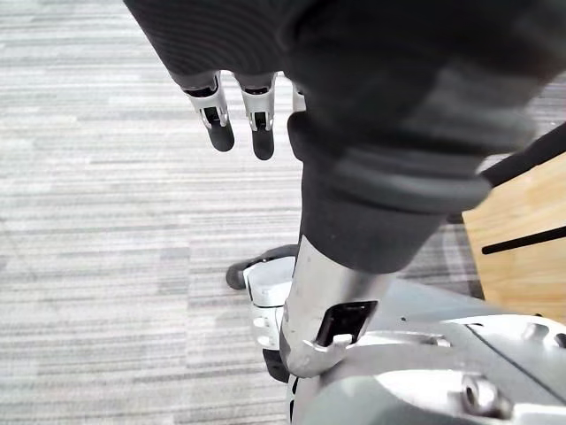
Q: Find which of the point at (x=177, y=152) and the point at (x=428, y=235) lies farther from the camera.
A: the point at (x=177, y=152)
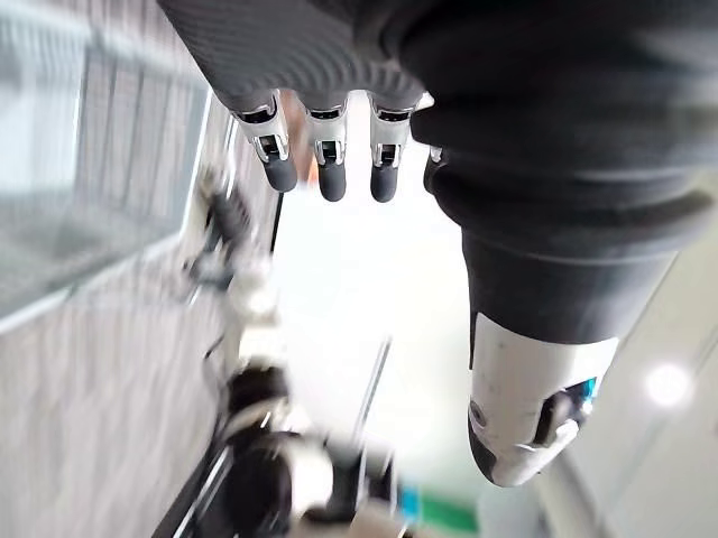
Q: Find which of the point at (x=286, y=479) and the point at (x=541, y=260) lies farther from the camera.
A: the point at (x=286, y=479)
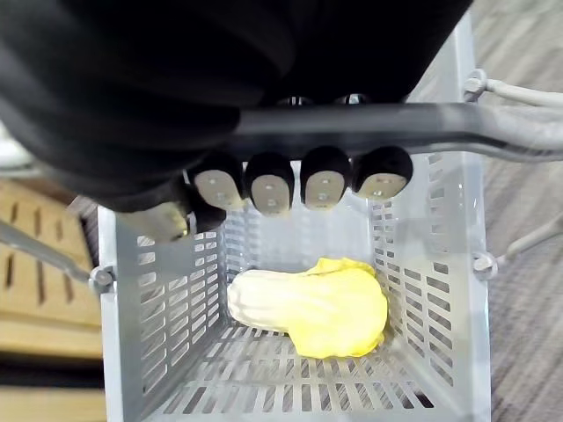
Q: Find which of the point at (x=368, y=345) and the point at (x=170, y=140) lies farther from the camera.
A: the point at (x=368, y=345)
